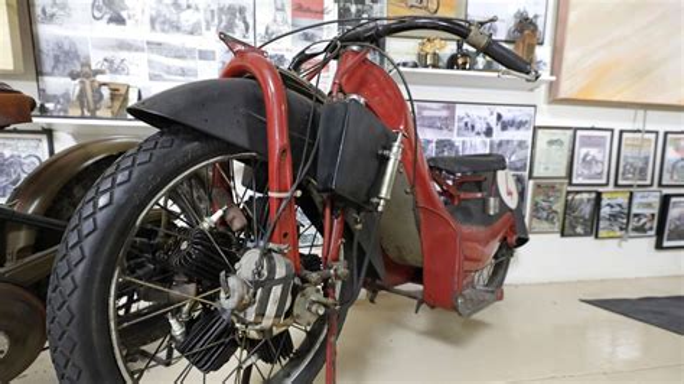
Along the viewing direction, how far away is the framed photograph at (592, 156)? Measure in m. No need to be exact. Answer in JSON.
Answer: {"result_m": 2.6}
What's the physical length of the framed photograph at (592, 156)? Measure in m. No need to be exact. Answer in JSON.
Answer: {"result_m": 0.3}
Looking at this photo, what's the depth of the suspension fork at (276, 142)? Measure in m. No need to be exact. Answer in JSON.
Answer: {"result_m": 1.0}
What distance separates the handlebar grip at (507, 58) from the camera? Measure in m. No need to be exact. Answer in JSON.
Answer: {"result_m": 1.4}
